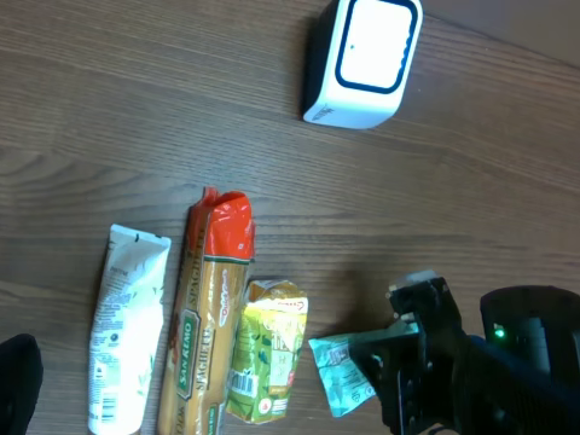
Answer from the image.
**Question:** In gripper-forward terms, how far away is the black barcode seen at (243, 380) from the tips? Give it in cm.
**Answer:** 20 centimeters

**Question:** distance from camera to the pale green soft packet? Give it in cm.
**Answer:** 44 centimeters

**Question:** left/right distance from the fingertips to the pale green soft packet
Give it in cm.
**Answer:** right: 12 centimeters

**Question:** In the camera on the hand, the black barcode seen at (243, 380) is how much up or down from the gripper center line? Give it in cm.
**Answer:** down: 23 centimeters

